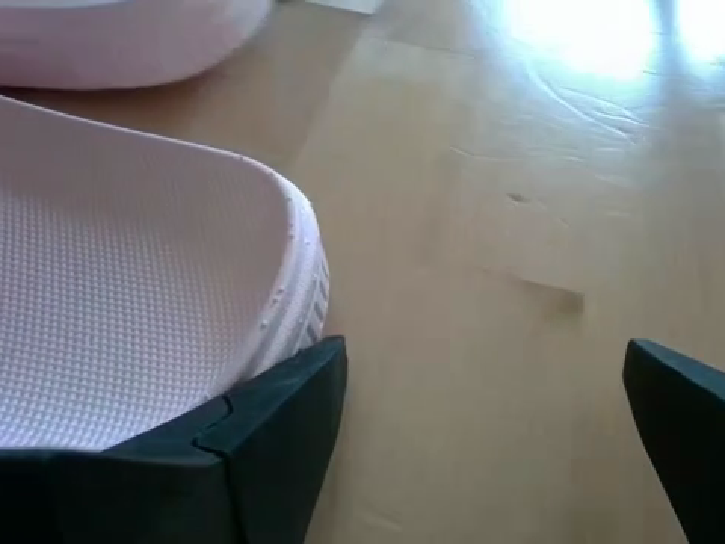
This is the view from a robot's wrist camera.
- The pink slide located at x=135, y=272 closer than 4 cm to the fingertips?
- no
